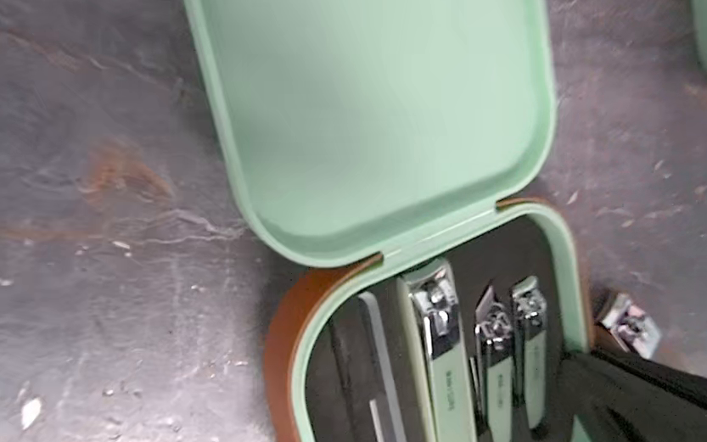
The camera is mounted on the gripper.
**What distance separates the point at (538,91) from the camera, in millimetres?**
185 millimetres

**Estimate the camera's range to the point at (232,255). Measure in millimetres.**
164 millimetres

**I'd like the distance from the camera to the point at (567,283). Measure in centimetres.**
19.2 centimetres

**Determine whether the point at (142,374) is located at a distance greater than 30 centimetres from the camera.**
no

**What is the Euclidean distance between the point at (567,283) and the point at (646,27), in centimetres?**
10.5 centimetres

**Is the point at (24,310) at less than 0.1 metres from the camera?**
no

